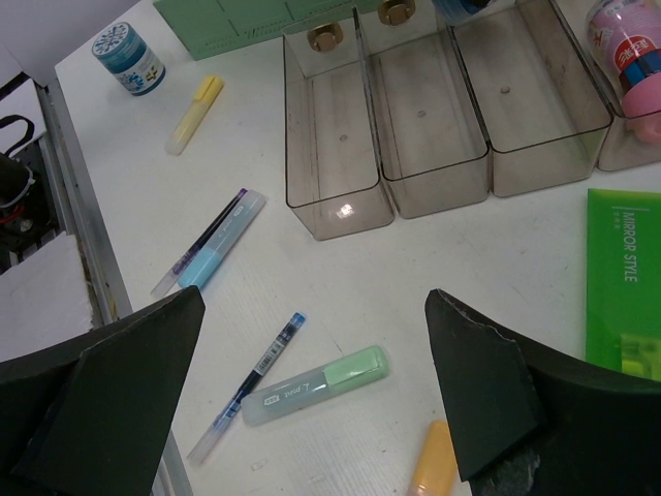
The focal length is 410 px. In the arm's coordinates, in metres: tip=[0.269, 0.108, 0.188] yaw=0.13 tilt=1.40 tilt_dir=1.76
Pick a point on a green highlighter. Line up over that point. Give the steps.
Green highlighter: pixel (358, 369)
Going straight down, the gripper lands at: (394, 387)
Error right in the image ≈ -0.023 m
Error up in the image ≈ 0.011 m
Image right, in the arm's axes = (cos(yaw), sin(yaw)) = (cos(0.13), sin(0.13)) = (0.992, 0.130)
Image up, in the arm's axes = (-sin(yaw), cos(yaw)) = (-0.130, 0.992)
Move = error right · image right + error up · image up = -0.023 · (0.992, 0.130) + 0.011 · (-0.130, 0.992) = (-0.024, 0.008) m
New position = tip + move = (0.269, 0.108) + (-0.024, 0.008) = (0.245, 0.116) m
Length of the move = √((-0.024)² + 0.008²) = 0.025 m
Lined up already (within 0.02 m)? 0.025 ≥ 0.02, so no
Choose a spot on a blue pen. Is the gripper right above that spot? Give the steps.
Blue pen: pixel (205, 444)
Going straight down, the gripper lands at: (394, 387)
Error right in the image ≈ -0.154 m
Error up in the image ≈ -0.037 m
Image right, in the arm's axes = (cos(yaw), sin(yaw)) = (cos(0.13), sin(0.13)) = (0.992, 0.130)
Image up, in the arm's axes = (-sin(yaw), cos(yaw)) = (-0.130, 0.992)
Move = error right · image right + error up · image up = -0.154 · (0.992, 0.130) + (-0.037) · (-0.130, 0.992) = (-0.148, -0.057) m
New position = tip + move = (0.269, 0.108) + (-0.148, -0.057) = (0.121, 0.051) m
Length of the move = √((-0.148)² + (-0.057)²) = 0.159 m
Lined up (within 0.02 m)? 0.159 ≥ 0.02, so no
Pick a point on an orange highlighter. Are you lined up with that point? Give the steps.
Orange highlighter: pixel (435, 474)
Going straight down, the gripper lands at: (394, 387)
Error right in the image ≈ 0.025 m
Error up in the image ≈ -0.057 m
Image right, in the arm's axes = (cos(yaw), sin(yaw)) = (cos(0.13), sin(0.13)) = (0.992, 0.130)
Image up, in the arm's axes = (-sin(yaw), cos(yaw)) = (-0.130, 0.992)
Move = error right · image right + error up · image up = 0.025 · (0.992, 0.130) + (-0.057) · (-0.130, 0.992) = (0.032, -0.053) m
New position = tip + move = (0.269, 0.108) + (0.032, -0.053) = (0.301, 0.055) m
Length of the move = √(0.032² + (-0.053)²) = 0.062 m
Lined up (within 0.02 m)? 0.062 ≥ 0.02, so no
